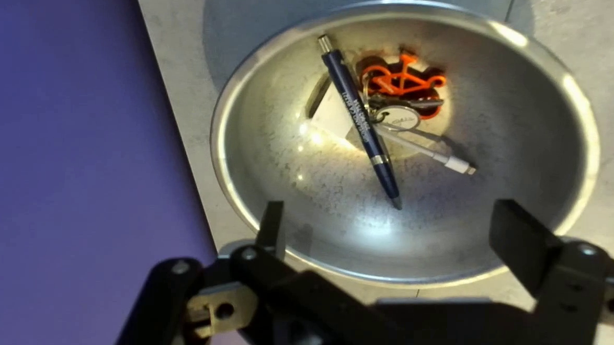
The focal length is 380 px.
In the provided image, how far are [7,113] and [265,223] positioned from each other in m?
0.162

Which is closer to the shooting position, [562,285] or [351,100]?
[562,285]

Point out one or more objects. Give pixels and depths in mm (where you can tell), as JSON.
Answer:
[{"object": "pen", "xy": [360, 117], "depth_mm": 235}, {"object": "white cable", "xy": [423, 149]}, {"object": "orange bicycle tag", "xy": [402, 78], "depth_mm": 231}, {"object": "white block", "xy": [331, 112], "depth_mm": 254}]

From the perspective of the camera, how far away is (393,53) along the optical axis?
0.750 ft

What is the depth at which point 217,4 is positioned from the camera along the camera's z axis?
23.9 cm

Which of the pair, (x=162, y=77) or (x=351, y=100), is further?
(x=162, y=77)

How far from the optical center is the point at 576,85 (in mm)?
150

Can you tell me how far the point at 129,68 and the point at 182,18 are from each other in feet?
0.189

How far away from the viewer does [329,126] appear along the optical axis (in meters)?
0.261

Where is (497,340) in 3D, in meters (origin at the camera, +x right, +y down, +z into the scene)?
(0.041, 0.036, 0.083)

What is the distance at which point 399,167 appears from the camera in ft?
0.937

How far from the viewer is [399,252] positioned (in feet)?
0.954

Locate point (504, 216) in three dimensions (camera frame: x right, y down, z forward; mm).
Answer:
(76, 17, 147)

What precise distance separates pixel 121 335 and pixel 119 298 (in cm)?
27.1

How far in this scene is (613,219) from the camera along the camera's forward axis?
284mm

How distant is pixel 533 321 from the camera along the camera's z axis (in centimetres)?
7.7

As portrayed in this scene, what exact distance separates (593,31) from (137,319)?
0.814 ft

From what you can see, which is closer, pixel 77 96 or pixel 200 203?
pixel 77 96
